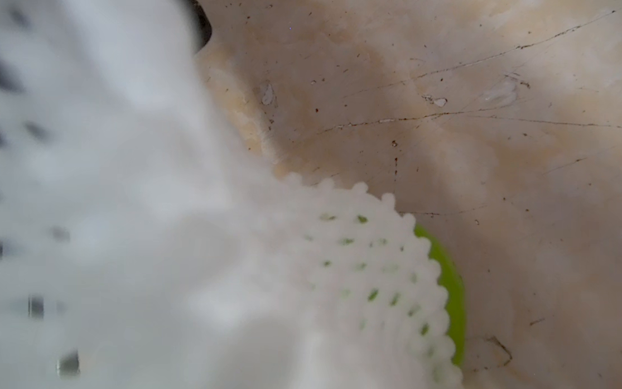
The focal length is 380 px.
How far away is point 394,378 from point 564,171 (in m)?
0.150

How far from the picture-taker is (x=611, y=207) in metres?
0.148

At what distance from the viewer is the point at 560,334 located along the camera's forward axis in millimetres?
140

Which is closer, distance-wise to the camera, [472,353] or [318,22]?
[472,353]

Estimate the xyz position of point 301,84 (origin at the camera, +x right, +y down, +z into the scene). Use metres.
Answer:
(-0.004, -0.069, 0.259)

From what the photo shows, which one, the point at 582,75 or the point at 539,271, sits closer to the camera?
the point at 539,271

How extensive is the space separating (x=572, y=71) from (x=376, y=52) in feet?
0.391

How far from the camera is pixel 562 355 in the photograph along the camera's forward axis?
13.7cm

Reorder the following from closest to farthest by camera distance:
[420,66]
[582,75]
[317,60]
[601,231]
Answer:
[601,231] → [582,75] → [420,66] → [317,60]

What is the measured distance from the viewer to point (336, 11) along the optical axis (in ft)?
0.900

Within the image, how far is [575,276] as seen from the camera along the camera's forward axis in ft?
0.476

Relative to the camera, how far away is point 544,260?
15.3cm

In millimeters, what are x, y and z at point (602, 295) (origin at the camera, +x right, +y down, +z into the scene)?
(123, 40, 138)

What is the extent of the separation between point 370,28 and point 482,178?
0.435 feet

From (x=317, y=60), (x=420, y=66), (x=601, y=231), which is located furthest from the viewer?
(x=317, y=60)

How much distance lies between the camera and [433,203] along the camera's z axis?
186 millimetres

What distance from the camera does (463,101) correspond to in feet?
0.662

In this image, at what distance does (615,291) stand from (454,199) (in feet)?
0.261

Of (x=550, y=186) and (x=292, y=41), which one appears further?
(x=292, y=41)

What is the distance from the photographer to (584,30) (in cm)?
18.7

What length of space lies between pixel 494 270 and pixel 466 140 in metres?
0.068

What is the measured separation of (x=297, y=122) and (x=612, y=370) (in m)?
0.204

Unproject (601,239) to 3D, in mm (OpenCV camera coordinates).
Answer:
(130, 19, 146)
